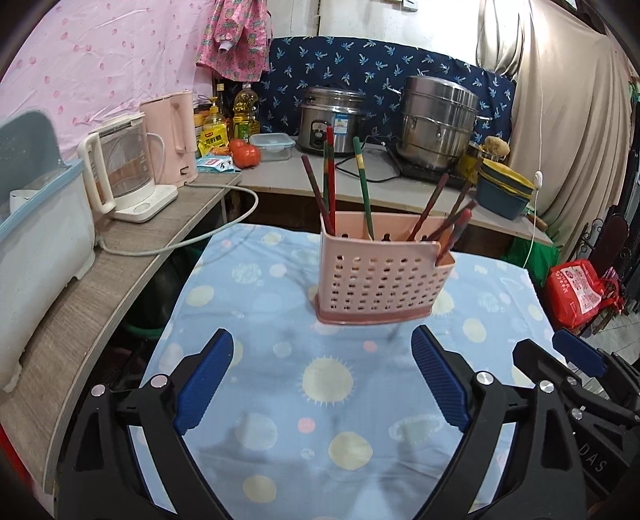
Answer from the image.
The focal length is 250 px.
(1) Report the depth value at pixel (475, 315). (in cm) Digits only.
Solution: 36.4
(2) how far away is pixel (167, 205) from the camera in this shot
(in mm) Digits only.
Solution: 466
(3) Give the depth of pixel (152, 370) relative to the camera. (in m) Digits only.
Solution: 0.258
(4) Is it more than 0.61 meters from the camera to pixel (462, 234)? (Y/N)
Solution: Y.
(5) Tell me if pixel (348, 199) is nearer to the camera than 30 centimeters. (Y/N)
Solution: N.
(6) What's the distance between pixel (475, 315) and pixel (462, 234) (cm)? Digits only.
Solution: 50.6
